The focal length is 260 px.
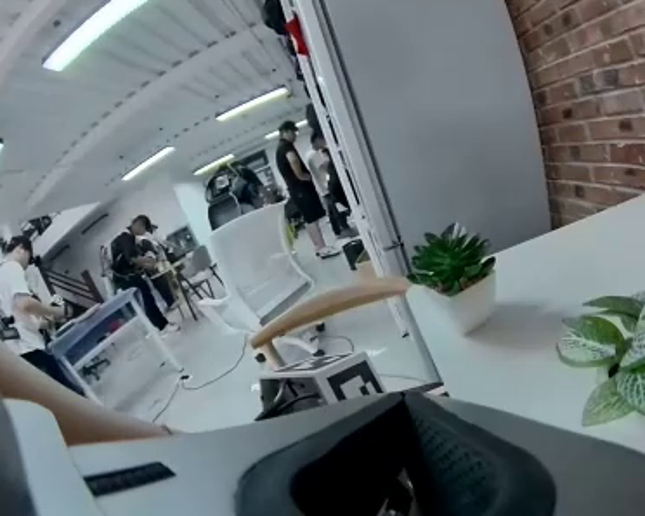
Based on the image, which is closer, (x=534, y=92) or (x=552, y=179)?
(x=534, y=92)

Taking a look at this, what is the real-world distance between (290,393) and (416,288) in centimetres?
19.7

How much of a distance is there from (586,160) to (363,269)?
56.95 inches

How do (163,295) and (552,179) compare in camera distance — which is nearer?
(552,179)

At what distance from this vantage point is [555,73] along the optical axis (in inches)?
17.37

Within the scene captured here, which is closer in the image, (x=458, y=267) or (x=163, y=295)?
(x=458, y=267)

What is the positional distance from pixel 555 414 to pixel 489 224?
2.213ft

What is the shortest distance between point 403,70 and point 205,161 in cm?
438.2

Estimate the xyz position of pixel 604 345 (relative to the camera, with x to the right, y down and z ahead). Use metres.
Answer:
(0.119, 0.040, 0.068)

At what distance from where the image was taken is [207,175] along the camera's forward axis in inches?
168.97

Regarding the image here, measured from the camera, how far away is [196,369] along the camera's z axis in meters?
2.212

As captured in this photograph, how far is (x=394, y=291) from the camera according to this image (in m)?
0.486

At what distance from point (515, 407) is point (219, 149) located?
15.692ft

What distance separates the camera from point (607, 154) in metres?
0.371

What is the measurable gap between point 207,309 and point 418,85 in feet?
4.824

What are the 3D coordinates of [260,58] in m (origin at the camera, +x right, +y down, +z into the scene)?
(-1.004, -2.741, 3.267)

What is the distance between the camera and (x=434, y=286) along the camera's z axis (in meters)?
0.199

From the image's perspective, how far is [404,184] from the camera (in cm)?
63.5

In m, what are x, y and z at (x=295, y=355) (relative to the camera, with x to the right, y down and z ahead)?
(-0.192, 0.633, 1.696)

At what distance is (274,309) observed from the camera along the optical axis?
4.770ft

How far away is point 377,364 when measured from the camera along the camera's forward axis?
1.295 meters

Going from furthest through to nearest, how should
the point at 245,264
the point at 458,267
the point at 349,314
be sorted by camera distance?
the point at 349,314
the point at 245,264
the point at 458,267

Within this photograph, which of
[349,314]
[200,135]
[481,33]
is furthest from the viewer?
[200,135]
